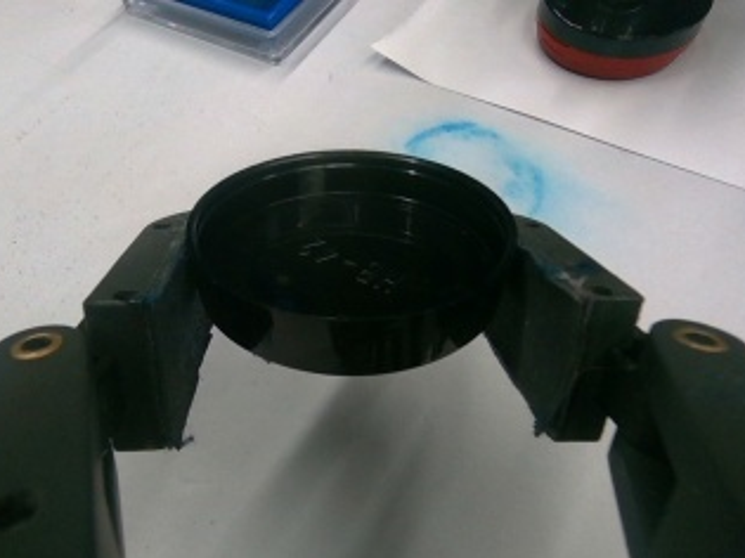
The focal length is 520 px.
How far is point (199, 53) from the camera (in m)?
0.212
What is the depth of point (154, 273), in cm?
7.5
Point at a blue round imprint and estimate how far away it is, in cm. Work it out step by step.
Pixel: (462, 145)
Opposite edges: (428, 128), (545, 194)
Apparent size = √((545 − 428)² + (194 − 128)²) = 134 px
Physical size ≈ 4.5 cm
Depth = focal length × physical size / apparent size = 520 × 4.5 / 134 = 17.5 cm
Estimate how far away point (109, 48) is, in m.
0.221
